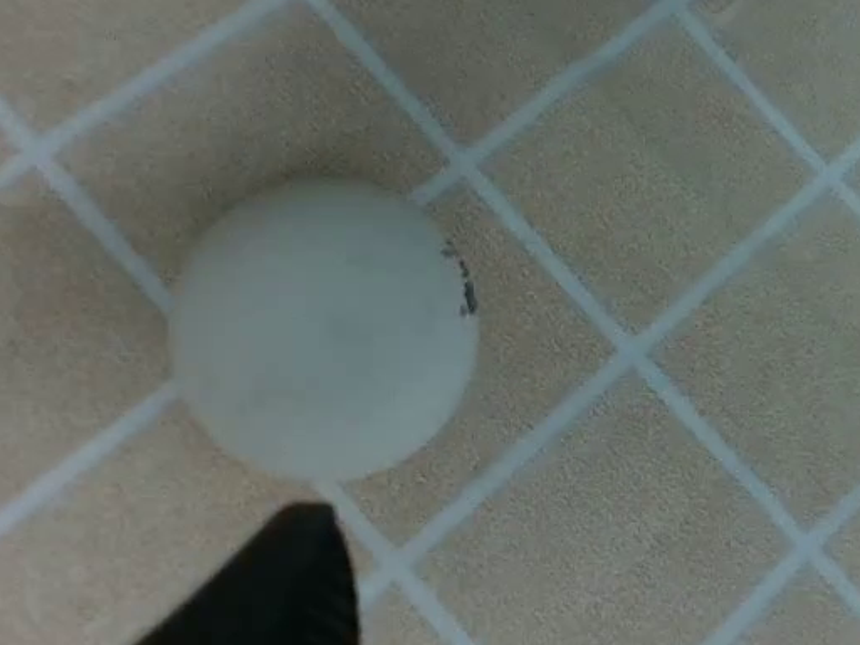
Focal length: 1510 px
For my lab report, what is the width of the logo ball? Roughly is fine. 4 centimetres
what is distance of the logo ball to the camera
Roughly is fine. 18 centimetres
